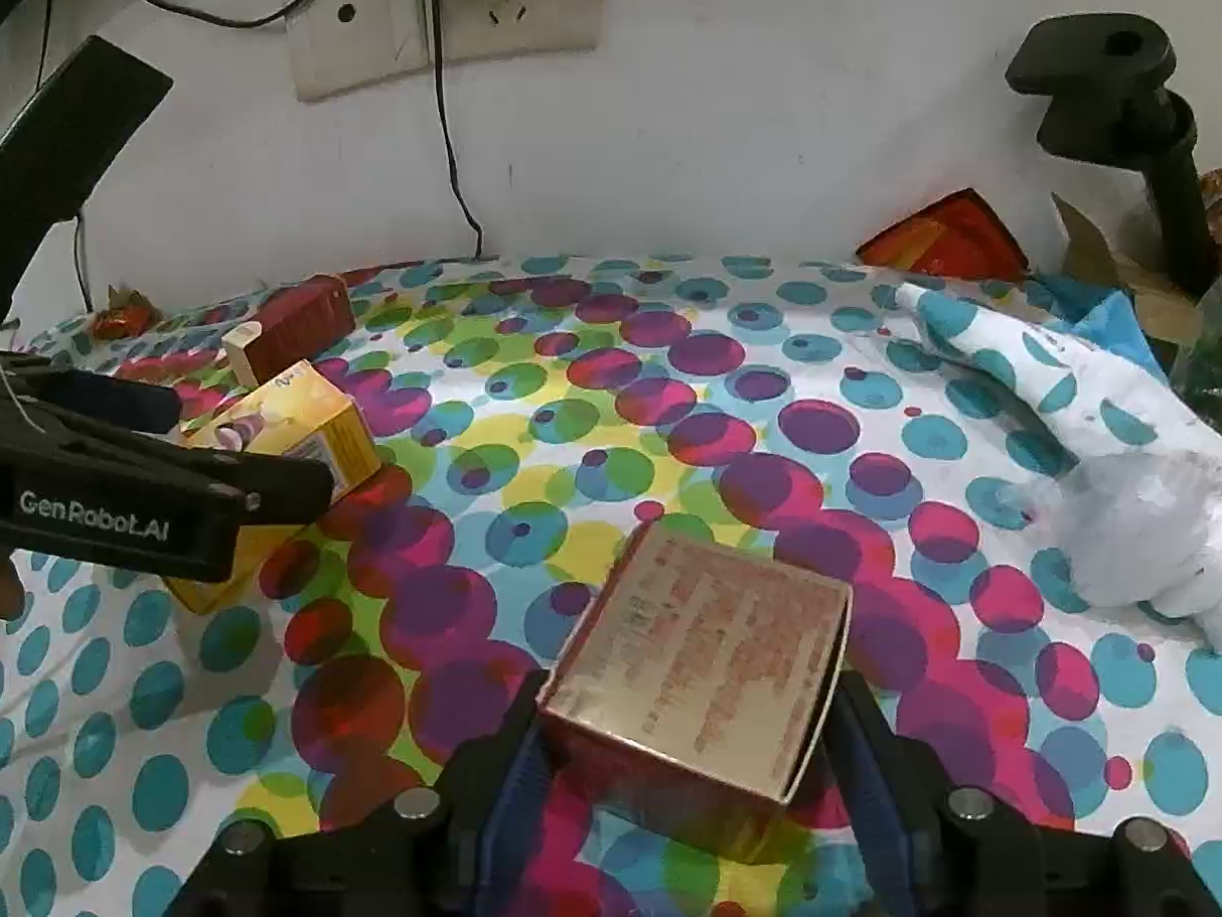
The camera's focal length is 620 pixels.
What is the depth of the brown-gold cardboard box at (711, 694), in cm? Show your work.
True span: about 4.2 cm
Edge pixels: (566, 646), (818, 730)
Span in the image = sqrt((818 - 566)^2 + (730 - 646)^2) = 266 px
Distance = focal length * true span / span in the image = 620 * 4.2 / 266 = 9.8 cm
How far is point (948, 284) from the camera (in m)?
0.29
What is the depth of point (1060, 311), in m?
0.25
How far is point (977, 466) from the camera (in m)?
0.19
